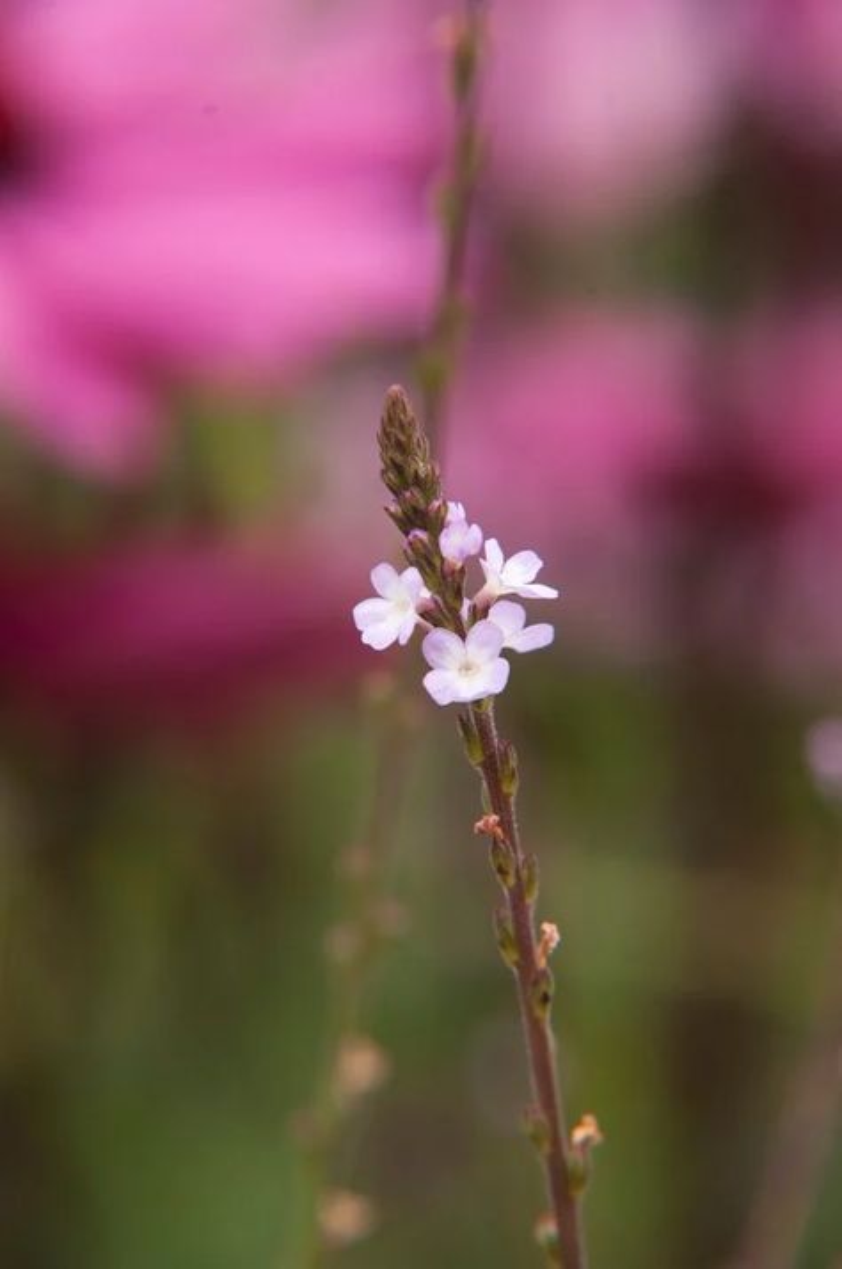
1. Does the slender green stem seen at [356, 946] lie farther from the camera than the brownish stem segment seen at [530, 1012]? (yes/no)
Yes
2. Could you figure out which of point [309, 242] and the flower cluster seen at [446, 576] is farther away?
Point [309, 242]
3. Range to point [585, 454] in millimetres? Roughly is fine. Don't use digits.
Three hundred thirty-seven millimetres
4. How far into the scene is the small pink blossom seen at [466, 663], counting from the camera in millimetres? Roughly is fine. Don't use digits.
One hundred fifty-nine millimetres
